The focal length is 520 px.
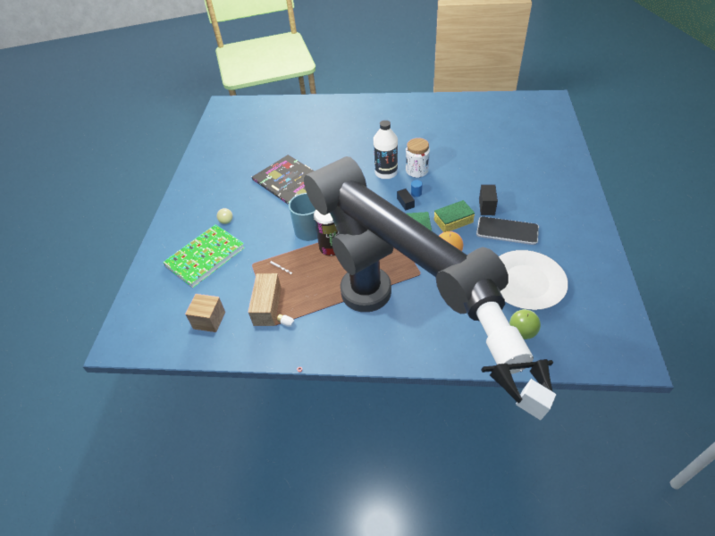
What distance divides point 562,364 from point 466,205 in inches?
19.07

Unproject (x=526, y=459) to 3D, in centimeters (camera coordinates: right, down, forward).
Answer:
(53.5, 60.5, 163.7)

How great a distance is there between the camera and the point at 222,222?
140.5cm

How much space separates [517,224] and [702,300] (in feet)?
3.745

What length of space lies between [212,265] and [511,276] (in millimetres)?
736

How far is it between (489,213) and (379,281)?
1.304 ft

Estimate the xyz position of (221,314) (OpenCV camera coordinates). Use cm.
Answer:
(-31.6, 10.9, 120.2)

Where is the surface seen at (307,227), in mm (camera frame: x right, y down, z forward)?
(-127, -104, 1325)

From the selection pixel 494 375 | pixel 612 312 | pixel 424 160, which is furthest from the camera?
pixel 424 160

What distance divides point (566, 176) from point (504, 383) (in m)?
0.870

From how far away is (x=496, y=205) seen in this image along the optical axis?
1.352 metres

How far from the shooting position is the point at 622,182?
2.456 metres

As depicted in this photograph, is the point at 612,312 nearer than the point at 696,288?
Yes

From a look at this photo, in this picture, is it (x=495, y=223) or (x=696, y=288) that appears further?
(x=696, y=288)

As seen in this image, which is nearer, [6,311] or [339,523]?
[339,523]

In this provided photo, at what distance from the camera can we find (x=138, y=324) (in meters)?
1.217

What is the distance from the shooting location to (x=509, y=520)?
152.5 centimetres

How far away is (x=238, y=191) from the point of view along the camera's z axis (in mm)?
1513

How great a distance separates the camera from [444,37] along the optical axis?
2.633m

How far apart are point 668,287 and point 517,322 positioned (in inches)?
51.03

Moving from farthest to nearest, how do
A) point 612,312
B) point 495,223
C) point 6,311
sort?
point 6,311, point 495,223, point 612,312

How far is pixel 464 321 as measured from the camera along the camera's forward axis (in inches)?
45.91

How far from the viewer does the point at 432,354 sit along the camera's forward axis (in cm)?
111.5
